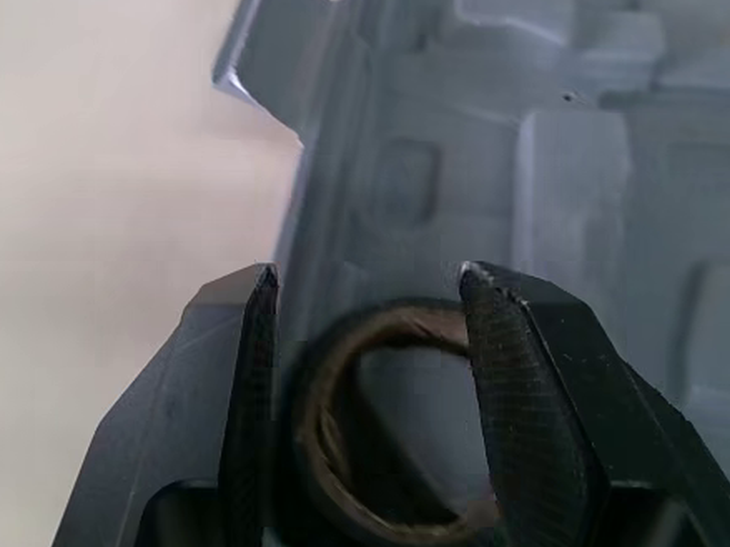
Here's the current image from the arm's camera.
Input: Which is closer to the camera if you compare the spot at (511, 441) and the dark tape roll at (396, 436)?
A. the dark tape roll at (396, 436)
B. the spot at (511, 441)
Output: B
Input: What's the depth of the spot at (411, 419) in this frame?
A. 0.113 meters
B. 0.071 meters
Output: A
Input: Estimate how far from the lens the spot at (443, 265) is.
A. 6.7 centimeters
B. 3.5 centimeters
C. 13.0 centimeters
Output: C
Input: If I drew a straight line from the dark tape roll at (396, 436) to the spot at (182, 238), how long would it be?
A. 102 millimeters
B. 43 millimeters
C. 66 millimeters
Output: C
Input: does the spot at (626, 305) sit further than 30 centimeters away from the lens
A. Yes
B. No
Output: B
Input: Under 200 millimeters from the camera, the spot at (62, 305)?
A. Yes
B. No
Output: A
